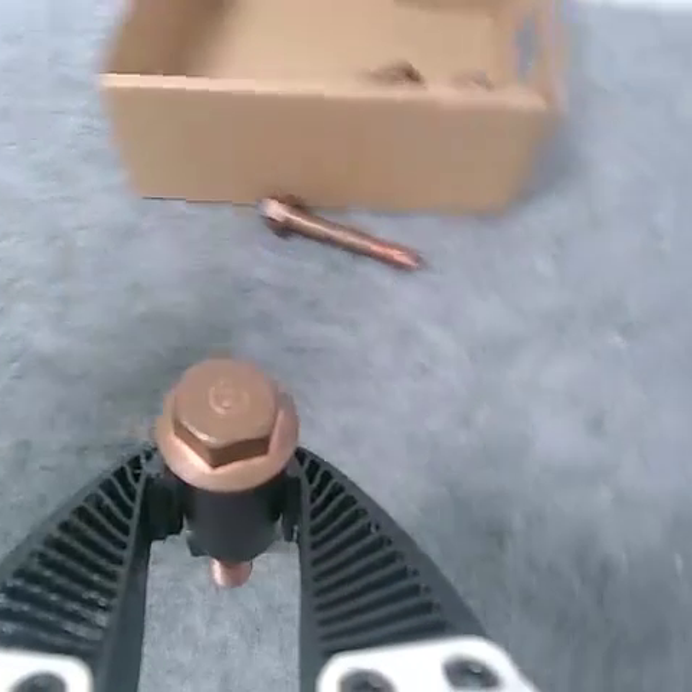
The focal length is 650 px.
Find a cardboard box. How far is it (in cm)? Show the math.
Pixel: (241, 101)
Endpoints: (105, 105), (558, 105)
Span in the image = 558 − 105 = 453 px
Physical span ≈ 18.7 cm
Distance = focal length × physical span / span in the image = 650 × 18.7 / 453 = 26.8 cm
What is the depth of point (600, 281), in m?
0.285
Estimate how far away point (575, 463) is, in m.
0.242
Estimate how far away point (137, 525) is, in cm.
10.4
